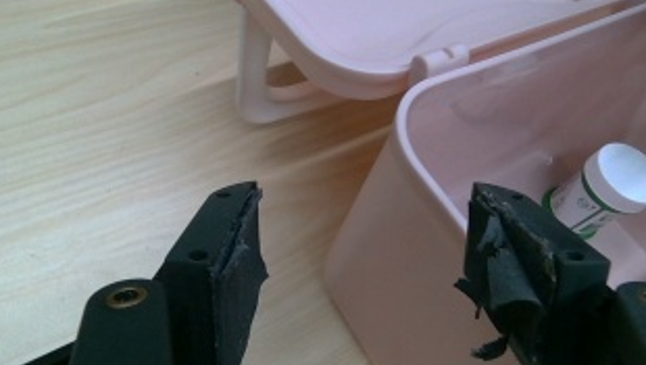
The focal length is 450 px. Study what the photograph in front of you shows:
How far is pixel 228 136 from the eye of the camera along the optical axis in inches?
10.79

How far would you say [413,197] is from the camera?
137mm

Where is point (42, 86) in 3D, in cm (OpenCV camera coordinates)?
(-16.3, -5.6, 26.4)

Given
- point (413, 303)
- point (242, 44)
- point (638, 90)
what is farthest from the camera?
point (638, 90)

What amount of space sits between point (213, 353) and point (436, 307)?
9.7 centimetres

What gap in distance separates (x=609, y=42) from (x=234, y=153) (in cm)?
20.4

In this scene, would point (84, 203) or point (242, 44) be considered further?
point (84, 203)

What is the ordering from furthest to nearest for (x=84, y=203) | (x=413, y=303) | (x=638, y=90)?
(x=638, y=90) → (x=84, y=203) → (x=413, y=303)

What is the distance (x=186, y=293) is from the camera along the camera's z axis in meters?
0.071

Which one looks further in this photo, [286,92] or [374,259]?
[286,92]

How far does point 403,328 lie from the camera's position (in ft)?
0.578

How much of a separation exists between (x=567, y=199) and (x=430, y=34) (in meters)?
0.146

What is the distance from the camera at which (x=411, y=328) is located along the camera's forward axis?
17.1cm

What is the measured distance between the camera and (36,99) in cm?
25.9

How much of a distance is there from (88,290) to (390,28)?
0.189 meters

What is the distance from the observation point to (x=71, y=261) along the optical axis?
217 mm

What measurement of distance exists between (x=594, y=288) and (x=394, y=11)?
0.603 feet

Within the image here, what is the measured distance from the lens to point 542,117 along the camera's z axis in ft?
0.896

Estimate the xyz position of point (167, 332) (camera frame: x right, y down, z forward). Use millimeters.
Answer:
(-21, 21, 61)

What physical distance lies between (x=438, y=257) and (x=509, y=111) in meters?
0.121

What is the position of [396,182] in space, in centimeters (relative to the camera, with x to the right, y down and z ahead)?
(2.3, 0.0, 14.4)

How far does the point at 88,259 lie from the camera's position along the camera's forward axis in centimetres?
21.9
